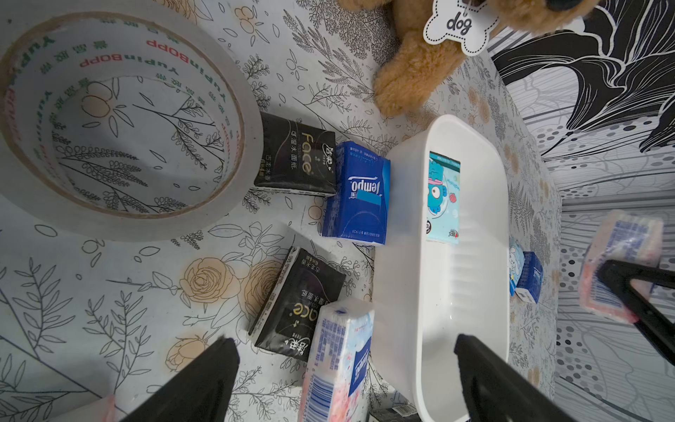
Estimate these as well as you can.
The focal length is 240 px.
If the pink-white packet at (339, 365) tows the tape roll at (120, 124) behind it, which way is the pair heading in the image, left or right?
right
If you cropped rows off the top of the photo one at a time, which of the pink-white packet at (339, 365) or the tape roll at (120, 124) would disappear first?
the tape roll
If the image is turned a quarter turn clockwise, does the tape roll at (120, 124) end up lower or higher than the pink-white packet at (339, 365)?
higher
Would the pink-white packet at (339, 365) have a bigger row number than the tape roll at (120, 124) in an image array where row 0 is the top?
yes
